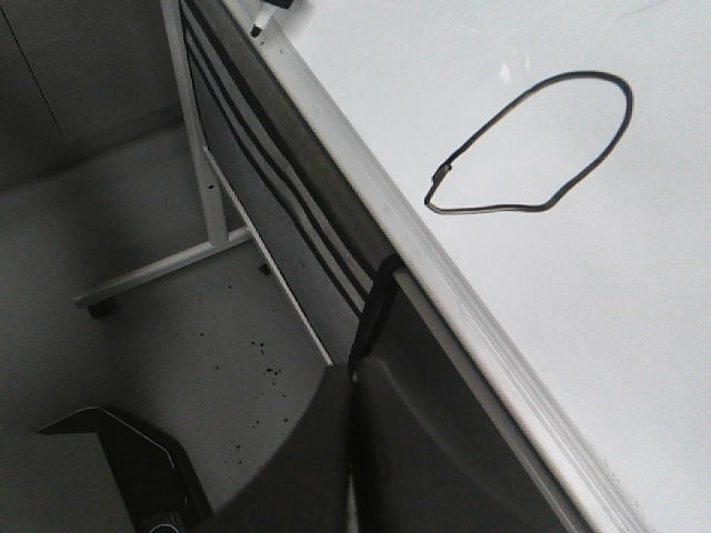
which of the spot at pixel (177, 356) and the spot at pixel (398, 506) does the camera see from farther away The spot at pixel (177, 356)
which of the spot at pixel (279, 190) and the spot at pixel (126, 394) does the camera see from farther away The spot at pixel (126, 394)
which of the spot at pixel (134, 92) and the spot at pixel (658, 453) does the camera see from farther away The spot at pixel (134, 92)
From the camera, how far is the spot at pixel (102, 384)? 1.082 metres
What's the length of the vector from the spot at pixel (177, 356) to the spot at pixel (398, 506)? 1.145 metres
